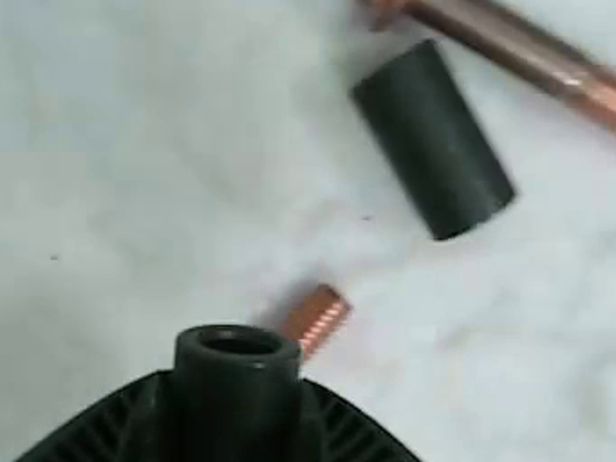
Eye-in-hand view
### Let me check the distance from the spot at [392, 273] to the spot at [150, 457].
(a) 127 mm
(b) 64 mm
(b) 64 mm

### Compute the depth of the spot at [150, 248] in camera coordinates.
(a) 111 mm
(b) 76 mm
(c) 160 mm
(c) 160 mm

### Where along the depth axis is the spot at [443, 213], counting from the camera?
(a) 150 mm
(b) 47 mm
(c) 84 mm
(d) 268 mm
(a) 150 mm

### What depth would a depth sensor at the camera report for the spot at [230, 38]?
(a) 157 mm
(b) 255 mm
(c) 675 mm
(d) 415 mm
(a) 157 mm

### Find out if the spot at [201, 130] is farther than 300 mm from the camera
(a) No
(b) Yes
(a) No

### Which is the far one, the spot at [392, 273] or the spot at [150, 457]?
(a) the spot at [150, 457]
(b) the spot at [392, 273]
(b) the spot at [392, 273]

